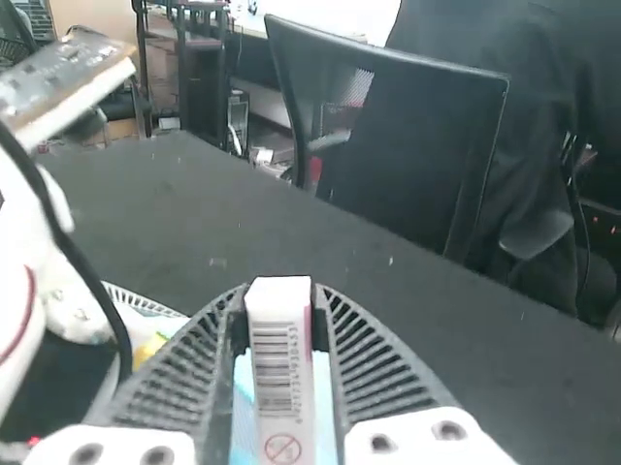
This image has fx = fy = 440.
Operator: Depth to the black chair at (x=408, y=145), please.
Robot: 65.9 cm
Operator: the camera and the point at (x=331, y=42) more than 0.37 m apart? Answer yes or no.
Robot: yes
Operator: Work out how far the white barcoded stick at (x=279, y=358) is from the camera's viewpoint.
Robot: 12.5 cm
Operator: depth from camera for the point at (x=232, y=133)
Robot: 211.2 cm
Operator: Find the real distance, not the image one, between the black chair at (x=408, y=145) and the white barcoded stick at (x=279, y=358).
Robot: 58.1 cm
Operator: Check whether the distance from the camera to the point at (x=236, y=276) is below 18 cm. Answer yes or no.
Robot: no
